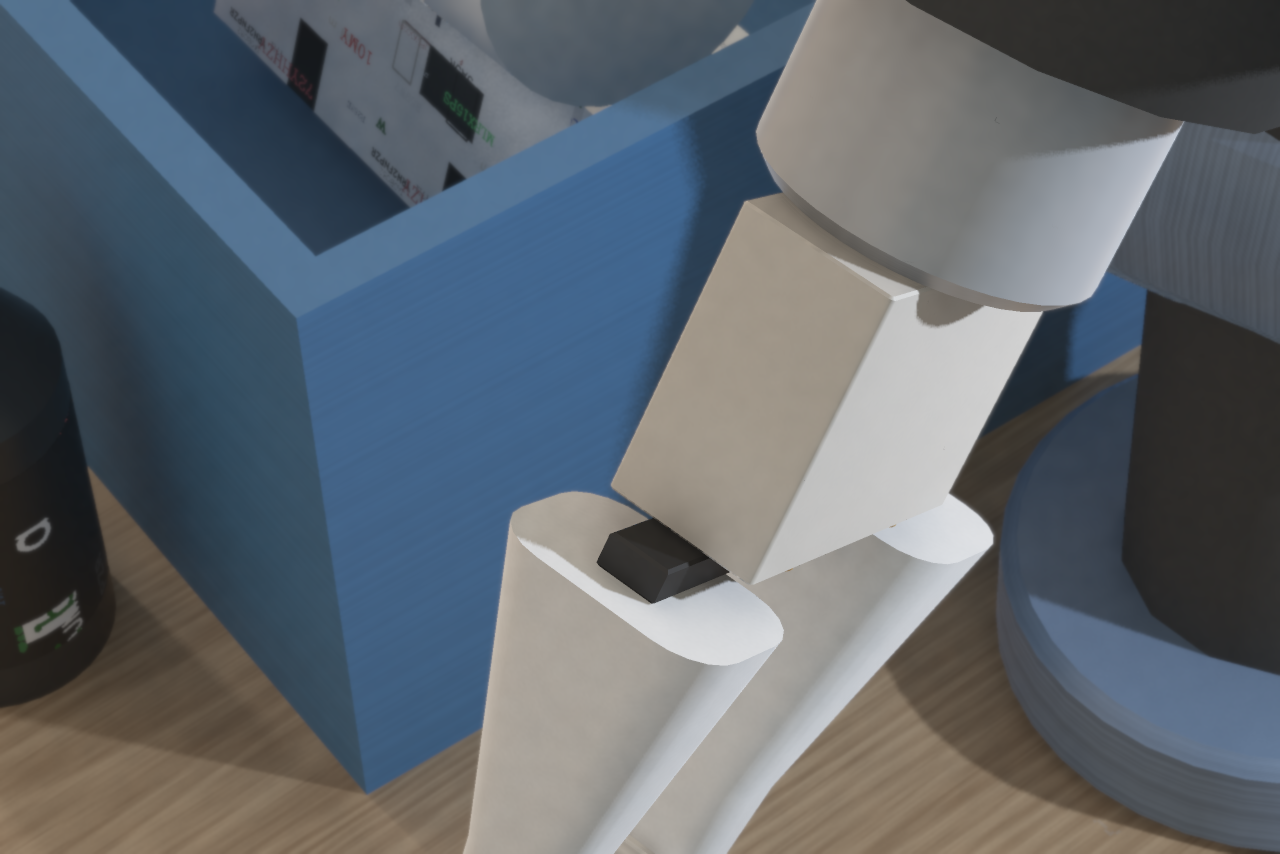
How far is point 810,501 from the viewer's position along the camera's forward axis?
51.4cm

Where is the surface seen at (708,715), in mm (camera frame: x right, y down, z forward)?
(10, 42, 517)

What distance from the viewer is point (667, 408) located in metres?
0.52

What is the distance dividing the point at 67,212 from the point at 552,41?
0.13 m

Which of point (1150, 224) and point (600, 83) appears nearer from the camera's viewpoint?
point (1150, 224)

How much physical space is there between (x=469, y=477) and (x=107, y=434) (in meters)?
0.14

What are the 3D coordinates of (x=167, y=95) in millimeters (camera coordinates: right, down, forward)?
(-141, -99, 1068)

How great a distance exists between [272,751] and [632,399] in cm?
13.4

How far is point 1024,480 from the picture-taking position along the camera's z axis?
0.91 meters

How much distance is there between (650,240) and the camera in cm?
82.6

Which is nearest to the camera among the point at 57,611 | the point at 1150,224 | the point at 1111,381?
the point at 1150,224

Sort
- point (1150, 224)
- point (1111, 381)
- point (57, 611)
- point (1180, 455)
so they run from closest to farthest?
point (1150, 224) → point (1180, 455) → point (57, 611) → point (1111, 381)

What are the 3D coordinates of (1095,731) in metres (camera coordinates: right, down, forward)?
(0.110, 0.074, 0.867)

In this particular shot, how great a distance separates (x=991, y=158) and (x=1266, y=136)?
26.1cm

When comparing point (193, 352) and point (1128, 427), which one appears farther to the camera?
point (1128, 427)

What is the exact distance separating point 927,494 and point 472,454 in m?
0.29

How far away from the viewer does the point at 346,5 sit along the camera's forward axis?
100.3cm

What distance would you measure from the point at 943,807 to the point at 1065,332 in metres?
0.15

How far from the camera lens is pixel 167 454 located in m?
0.90

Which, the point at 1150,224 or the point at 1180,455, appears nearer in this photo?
the point at 1150,224

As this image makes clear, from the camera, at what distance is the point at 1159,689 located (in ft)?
2.83

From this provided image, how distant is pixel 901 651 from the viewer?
0.92 m

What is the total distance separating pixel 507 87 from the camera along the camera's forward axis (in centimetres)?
95.1
